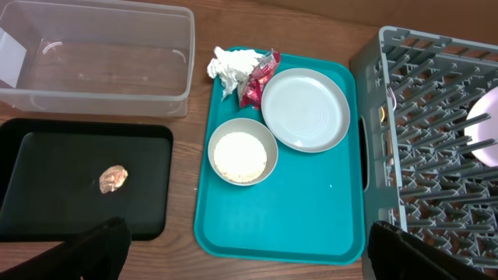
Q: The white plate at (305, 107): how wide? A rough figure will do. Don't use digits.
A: Nineteen centimetres.
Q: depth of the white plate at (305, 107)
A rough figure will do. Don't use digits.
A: Fifty-three centimetres.
